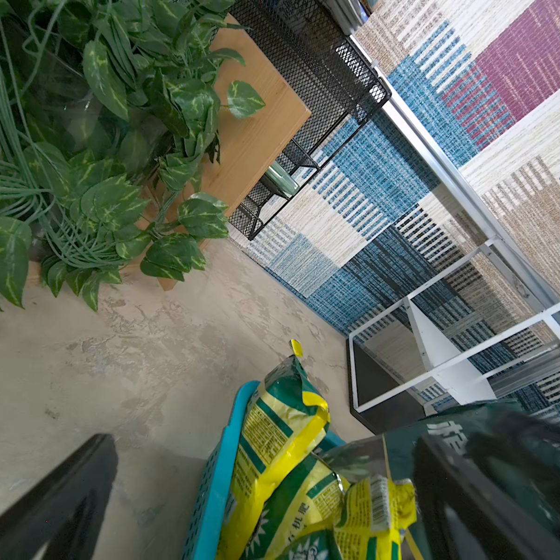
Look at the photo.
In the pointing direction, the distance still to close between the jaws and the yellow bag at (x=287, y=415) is 12.1 cm.
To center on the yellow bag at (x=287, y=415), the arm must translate right.
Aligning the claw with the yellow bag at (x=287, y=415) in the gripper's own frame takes 1.6 cm right and 12.9 cm down.
